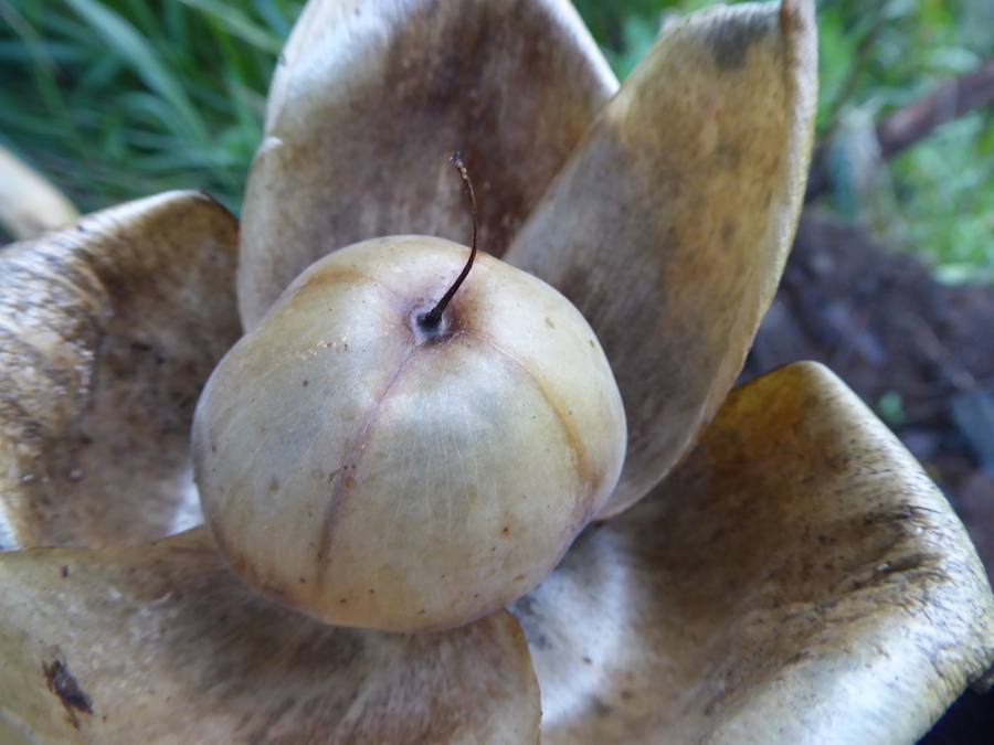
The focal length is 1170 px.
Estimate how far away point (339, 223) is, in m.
0.113
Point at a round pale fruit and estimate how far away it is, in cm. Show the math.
Position in the image: (405, 438)
Edge pixels: (203, 504), (607, 372)
Size in pixels = √((607 - 203)² + (504 - 372)²) = 425 px
Actual size ≈ 3.1 cm
Depth = focal length × actual size / size in pixels = 1170 × 3.1 / 425 = 8.5 cm
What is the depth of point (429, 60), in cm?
11.5
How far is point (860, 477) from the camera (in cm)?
9.4
